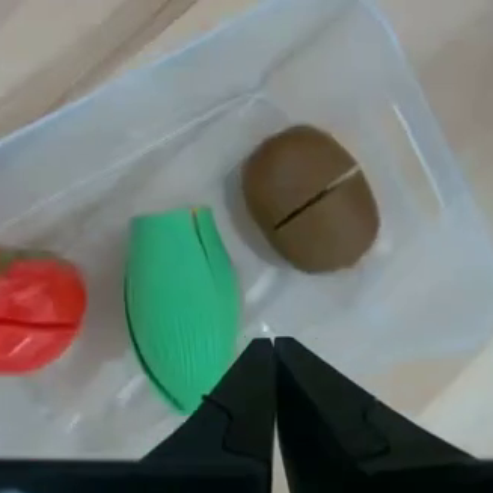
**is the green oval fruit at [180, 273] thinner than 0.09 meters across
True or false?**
true

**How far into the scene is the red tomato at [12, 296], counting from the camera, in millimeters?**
167 millimeters

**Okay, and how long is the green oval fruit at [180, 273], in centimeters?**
8.5 centimeters

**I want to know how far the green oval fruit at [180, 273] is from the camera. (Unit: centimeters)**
18.3 centimeters

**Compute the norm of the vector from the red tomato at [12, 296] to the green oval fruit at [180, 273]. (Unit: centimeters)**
5.9 centimeters

